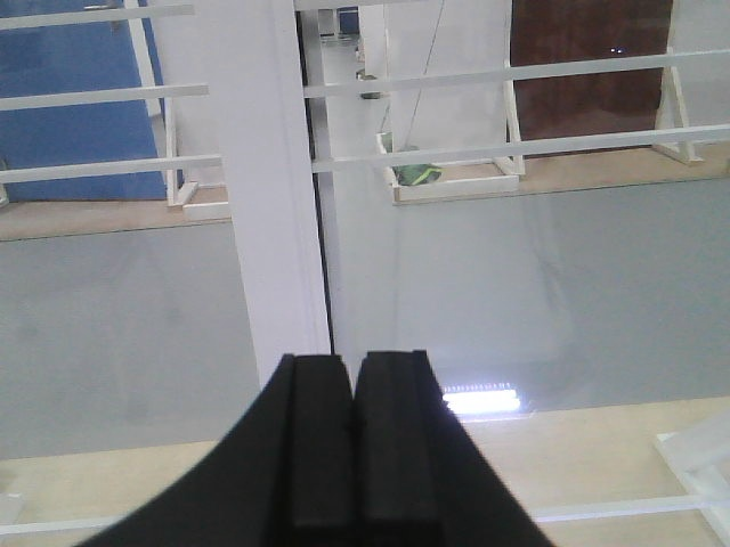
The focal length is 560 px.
Relative to the spot at pixel 431,486, the spot at pixel 351,349 is further back by 53.4 centimeters.
Relative to the spot at pixel 203,468, the spot at pixel 293,269 is further back by 45.9 centimeters.
The image puts the spot at pixel 569,127 at a depth of 50.4 centimeters.
The estimated depth of the spot at pixel 508,62 from the camera is 48.8 centimeters.
The spot at pixel 227,188 sits 51.0 centimeters from the camera.
